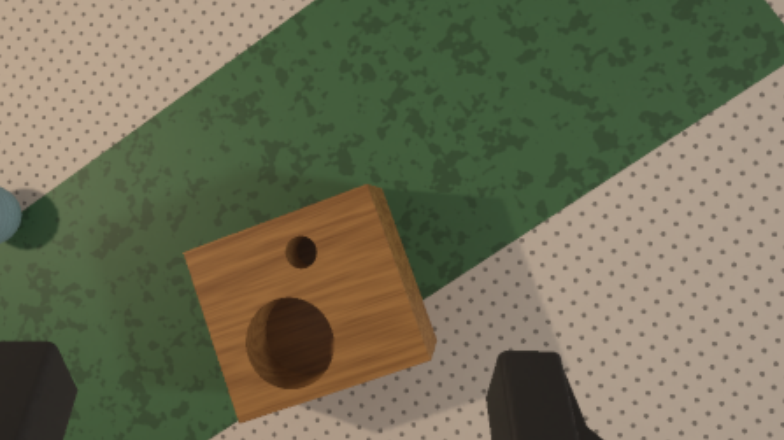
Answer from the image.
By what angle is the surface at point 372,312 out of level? 0 degrees
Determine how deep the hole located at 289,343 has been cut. 4 cm
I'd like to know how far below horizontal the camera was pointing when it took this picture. 84 degrees
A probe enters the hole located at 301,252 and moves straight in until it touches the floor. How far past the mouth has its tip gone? 3 cm
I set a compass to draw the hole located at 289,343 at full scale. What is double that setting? 5 cm
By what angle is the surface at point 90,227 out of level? 0 degrees
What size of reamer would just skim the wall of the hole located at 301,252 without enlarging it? 2 cm
